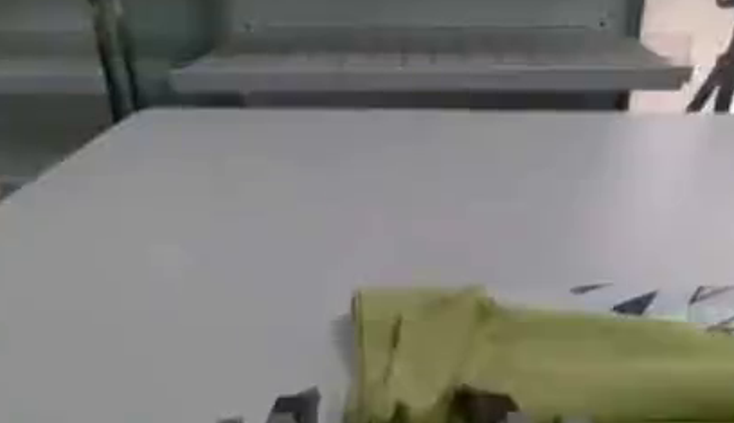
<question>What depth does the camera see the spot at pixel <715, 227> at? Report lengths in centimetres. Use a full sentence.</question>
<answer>The distance between the camera and the spot at pixel <715, 227> comes out to 36.3 cm.</answer>
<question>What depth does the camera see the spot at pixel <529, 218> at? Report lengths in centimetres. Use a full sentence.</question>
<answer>The distance between the camera and the spot at pixel <529, 218> comes out to 37.9 cm.</answer>
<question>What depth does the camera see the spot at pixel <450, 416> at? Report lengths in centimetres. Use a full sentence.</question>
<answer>The distance between the camera and the spot at pixel <450, 416> comes out to 20.7 cm.</answer>
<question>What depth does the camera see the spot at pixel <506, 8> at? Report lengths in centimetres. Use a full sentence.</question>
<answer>The distance between the camera and the spot at pixel <506, 8> comes out to 133.8 cm.</answer>
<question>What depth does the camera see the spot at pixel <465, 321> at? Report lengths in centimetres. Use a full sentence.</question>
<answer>The distance between the camera and the spot at pixel <465, 321> comes out to 25.3 cm.</answer>
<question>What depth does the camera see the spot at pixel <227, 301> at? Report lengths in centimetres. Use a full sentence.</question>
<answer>The distance between the camera and the spot at pixel <227, 301> comes out to 29.6 cm.</answer>
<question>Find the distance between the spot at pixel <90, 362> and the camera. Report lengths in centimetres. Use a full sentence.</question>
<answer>Seen from the camera, the spot at pixel <90, 362> lies at a depth of 25.3 cm.</answer>
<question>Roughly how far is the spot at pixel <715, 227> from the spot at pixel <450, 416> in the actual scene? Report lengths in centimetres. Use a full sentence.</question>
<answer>The estimated distance from the spot at pixel <450, 416> to the spot at pixel <715, 227> is 24.7 cm.</answer>
